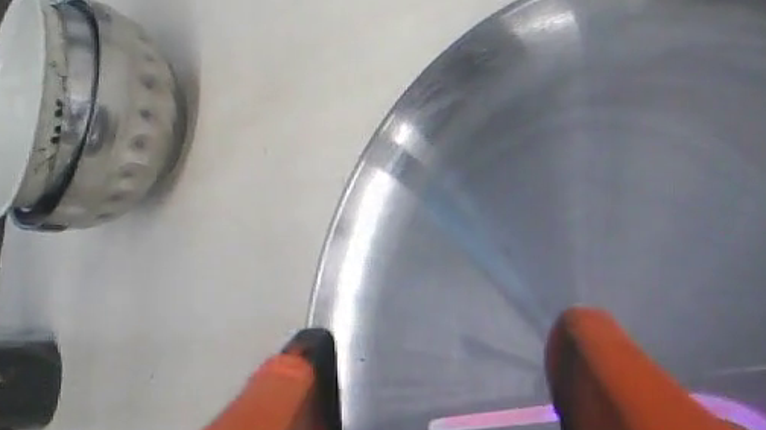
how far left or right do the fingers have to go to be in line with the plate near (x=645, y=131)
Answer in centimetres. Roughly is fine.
Right: 6cm

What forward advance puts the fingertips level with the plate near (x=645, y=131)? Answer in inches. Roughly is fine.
5in

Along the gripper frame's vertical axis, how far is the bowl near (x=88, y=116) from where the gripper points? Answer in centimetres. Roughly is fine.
Down: 3cm

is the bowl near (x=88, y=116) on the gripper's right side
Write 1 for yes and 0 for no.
0

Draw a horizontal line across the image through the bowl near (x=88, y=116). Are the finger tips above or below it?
Below

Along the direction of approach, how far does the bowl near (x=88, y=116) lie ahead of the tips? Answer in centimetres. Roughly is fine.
28cm

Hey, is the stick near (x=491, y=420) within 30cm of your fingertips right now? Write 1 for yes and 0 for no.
1

